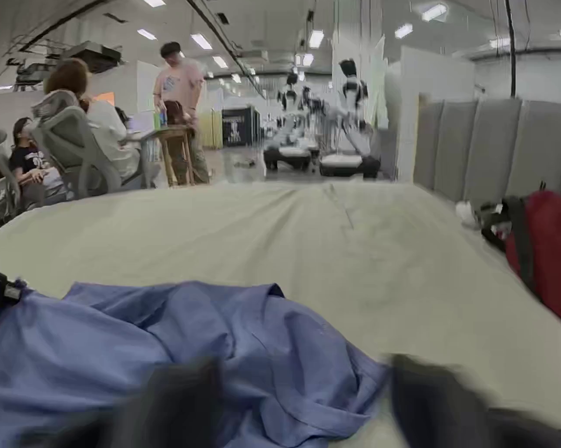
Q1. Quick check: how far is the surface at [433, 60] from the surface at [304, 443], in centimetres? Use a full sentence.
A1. Between the surface at [433, 60] and the surface at [304, 443], the distance is 332.9 centimetres.

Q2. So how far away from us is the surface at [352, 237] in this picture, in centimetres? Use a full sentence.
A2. From the lens, the surface at [352, 237] is about 42.0 centimetres away.

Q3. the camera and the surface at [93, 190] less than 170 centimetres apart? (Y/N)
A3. Y

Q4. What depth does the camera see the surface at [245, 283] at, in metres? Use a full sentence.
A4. The camera is separated from the surface at [245, 283] by 0.311 metres.

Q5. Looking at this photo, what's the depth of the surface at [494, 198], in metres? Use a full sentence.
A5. Looking through the camera, the surface at [494, 198] is about 0.486 metres away.

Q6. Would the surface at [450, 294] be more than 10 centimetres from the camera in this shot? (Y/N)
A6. Y

